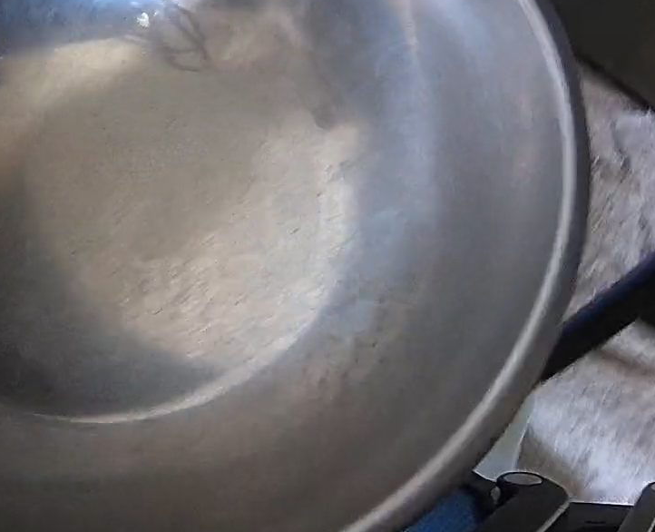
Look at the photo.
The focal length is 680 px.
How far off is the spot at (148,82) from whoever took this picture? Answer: 4.3 in
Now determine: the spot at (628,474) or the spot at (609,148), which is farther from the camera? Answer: the spot at (609,148)
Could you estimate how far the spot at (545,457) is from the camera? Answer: 6.9 in
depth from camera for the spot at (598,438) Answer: 7.0 in
